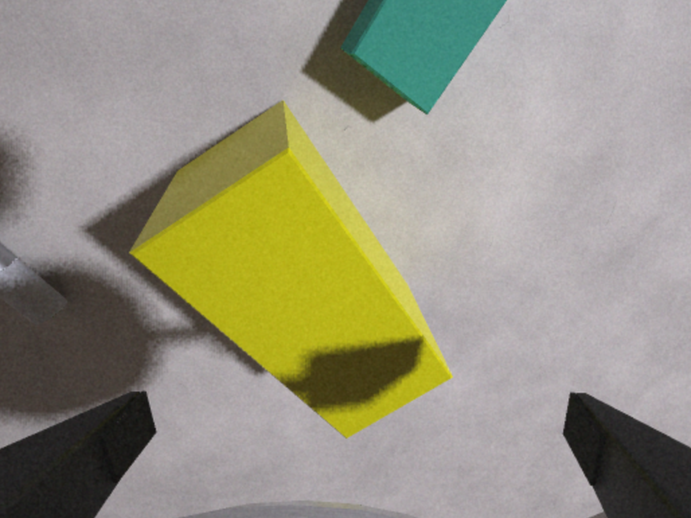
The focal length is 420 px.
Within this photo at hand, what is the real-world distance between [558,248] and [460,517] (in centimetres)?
26.9

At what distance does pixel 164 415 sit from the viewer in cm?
23.6

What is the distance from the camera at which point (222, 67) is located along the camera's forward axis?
158 mm

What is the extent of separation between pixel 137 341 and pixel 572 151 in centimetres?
22.8

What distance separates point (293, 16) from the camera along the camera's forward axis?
0.502 feet

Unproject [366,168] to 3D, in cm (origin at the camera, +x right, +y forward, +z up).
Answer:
(1.0, 18.3, 3.9)

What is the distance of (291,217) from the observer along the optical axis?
0.115 metres

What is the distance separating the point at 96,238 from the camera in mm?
183

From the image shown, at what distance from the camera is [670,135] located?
7.65 inches

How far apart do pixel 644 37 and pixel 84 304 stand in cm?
27.1

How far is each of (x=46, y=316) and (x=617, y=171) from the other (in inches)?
10.57

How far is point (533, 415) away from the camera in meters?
0.291

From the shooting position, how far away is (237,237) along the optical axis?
11.6cm

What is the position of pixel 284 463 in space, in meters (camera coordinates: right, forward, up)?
(-0.039, 0.273, -0.135)

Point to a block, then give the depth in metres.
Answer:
[293, 273], 0.123 metres
